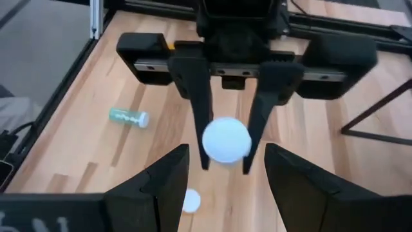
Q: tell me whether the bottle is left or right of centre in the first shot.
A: Left.
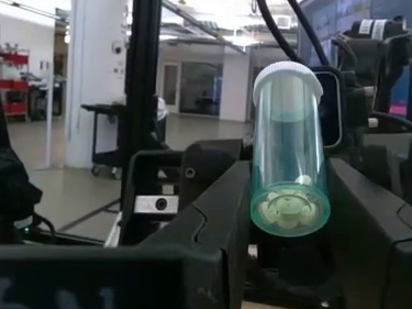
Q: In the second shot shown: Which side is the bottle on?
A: Right.
